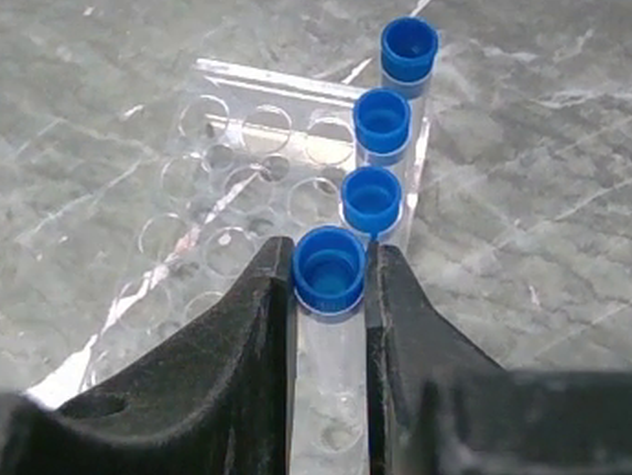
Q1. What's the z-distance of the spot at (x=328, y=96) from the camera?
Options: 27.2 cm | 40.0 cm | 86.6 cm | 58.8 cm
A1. 27.2 cm

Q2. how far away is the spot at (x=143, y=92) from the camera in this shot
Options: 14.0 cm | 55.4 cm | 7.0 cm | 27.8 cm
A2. 27.8 cm

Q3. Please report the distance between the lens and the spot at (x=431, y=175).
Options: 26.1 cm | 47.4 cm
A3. 26.1 cm

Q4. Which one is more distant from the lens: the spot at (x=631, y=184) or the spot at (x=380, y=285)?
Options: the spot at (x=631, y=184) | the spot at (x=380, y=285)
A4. the spot at (x=631, y=184)

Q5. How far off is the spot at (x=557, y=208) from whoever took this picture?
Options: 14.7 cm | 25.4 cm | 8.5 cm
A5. 25.4 cm

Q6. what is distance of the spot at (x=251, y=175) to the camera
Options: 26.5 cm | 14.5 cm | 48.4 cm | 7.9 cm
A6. 26.5 cm

